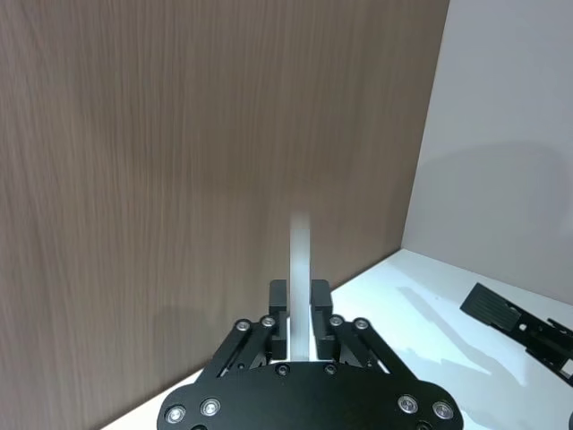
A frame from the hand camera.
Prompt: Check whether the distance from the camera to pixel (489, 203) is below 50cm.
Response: no

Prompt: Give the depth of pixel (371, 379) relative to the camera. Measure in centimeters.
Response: 12.0cm

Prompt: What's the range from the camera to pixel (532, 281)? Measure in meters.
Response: 0.644m

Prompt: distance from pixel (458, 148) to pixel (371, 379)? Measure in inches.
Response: 26.1in

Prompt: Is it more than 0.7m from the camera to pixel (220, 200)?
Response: no

